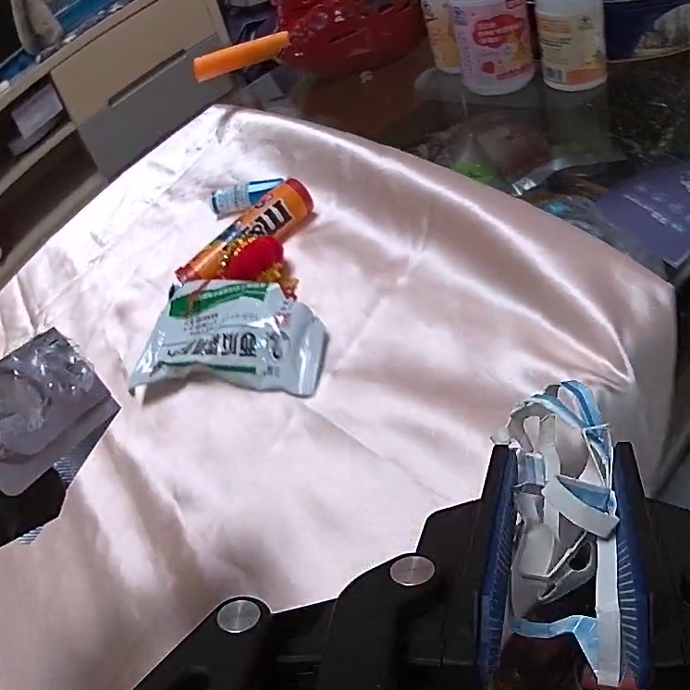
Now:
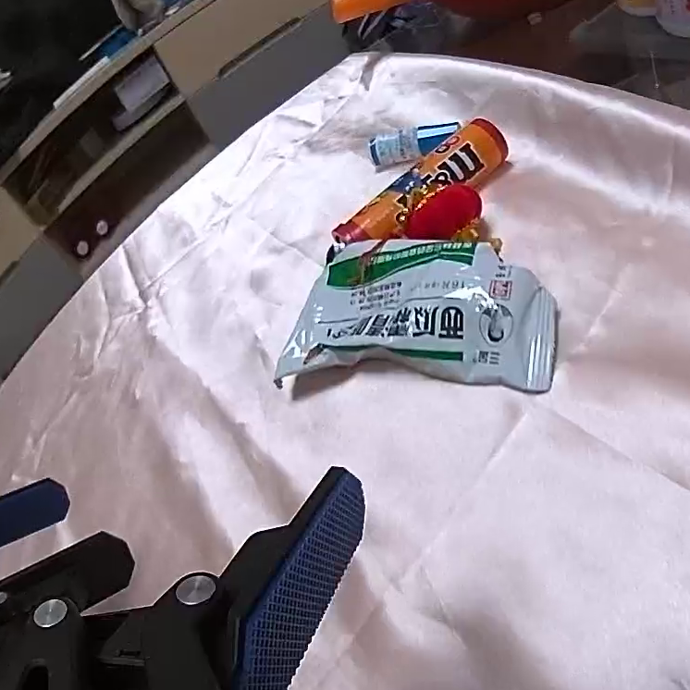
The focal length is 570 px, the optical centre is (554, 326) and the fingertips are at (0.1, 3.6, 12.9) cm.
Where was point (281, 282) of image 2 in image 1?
[139, 313]
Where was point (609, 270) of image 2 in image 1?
[369, 304]
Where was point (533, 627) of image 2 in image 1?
[289, 565]
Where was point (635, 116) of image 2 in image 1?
[409, 176]
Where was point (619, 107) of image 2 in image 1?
[398, 168]
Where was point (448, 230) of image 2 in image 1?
[255, 272]
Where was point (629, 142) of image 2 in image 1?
[401, 199]
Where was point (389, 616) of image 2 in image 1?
[198, 560]
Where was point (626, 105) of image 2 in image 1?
[404, 167]
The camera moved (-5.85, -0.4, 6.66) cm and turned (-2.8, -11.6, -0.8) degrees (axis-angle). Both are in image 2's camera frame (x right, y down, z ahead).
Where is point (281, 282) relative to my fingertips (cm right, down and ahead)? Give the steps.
Match in image 1: (139, 313)
Lens distortion: too large to triangulate
Depth ≈ 28.6 cm
Right of the camera ≈ -15.0 cm
Down from the camera ≈ -2.4 cm
From the fingertips = (right, down, depth) − fingertips = (-15.0, -2.4, 28.6) − (0.1, 3.6, 12.9) = (-15.1, -6.0, 15.7) cm
Would the fingertips close on that exact spot? no
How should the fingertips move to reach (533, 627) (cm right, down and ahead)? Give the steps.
Match in image 1: (289, 565)
Lens distortion: too large to triangulate
Depth ≈ 15.3 cm
Right of the camera ≈ -0.6 cm
Down from the camera ≈ 9.0 cm
From the fingertips = (right, down, depth) − fingertips = (-0.6, 9.0, 15.3) − (0.1, 3.6, 12.9) = (-0.7, 5.4, 2.4) cm
Would the fingertips close on that exact spot? no
